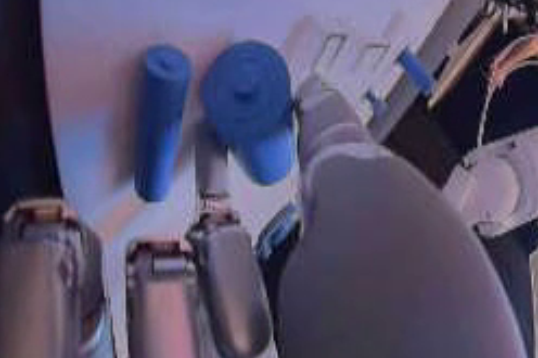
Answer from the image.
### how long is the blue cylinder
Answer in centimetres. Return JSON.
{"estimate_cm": 4.8}

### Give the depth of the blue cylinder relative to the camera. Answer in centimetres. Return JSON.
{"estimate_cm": 8.2}

